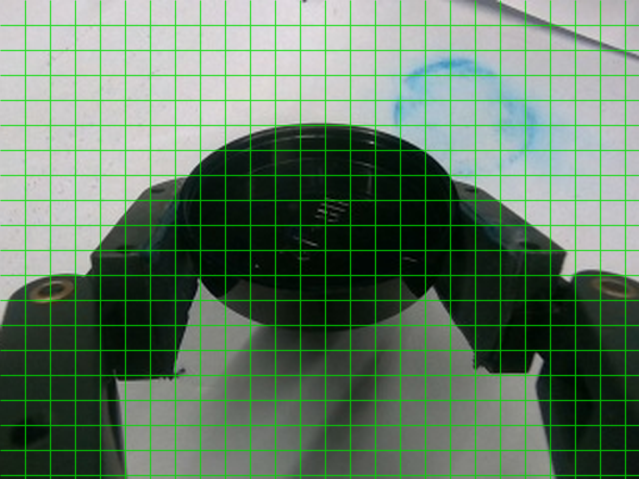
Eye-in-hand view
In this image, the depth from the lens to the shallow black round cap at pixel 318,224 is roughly 97 mm.
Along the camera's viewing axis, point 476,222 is 78 mm out.
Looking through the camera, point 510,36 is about 163 mm away.
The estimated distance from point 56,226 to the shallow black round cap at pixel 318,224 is 101 mm.
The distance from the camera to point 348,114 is 154 mm.
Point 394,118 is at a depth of 151 mm.
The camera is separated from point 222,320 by 126 mm.
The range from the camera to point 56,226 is 142 mm.
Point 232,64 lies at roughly 168 mm from the camera.
